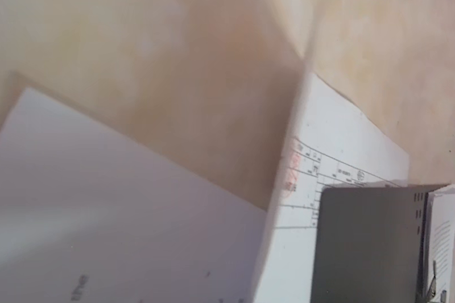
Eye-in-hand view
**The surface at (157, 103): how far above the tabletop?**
approx. 0.0cm

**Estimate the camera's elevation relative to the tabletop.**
approx. 8.1cm

